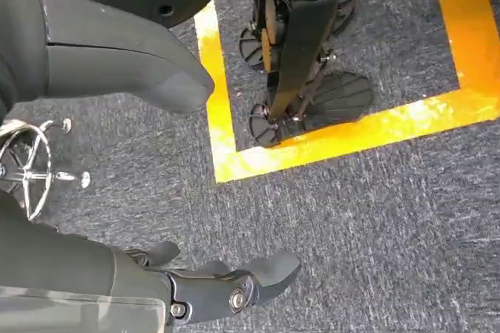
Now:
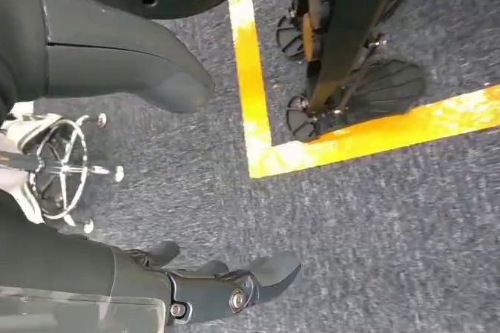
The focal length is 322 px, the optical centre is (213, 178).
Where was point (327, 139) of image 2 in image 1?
[288, 144]
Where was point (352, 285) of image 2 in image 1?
[313, 282]
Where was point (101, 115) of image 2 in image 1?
[65, 120]
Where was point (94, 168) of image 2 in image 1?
[59, 174]
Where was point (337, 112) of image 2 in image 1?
[296, 119]
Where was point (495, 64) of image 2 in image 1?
[431, 77]
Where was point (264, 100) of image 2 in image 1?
[228, 107]
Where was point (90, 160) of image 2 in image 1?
[55, 166]
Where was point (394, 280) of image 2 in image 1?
[350, 275]
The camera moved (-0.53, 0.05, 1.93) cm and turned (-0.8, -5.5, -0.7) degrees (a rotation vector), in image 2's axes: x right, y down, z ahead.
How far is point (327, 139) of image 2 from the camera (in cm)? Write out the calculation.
In image 1: (288, 144)
Lens distortion: small
Corrected for the turn = (288, 144) rotated by (0.8, 5.5, 0.7) degrees = (322, 140)
Disparity in x = 322 - 327 = -5 px, too small to triangulate
Estimated depth ≈ 63.8 cm
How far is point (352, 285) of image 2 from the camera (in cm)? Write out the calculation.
In image 1: (313, 282)
Lens distortion: small
Corrected for the turn = (313, 282) rotated by (0.8, 5.5, 0.7) degrees = (346, 282)
Disparity in x = 346 - 352 = -6 px, too small to triangulate
Estimated depth ≈ 58.8 cm
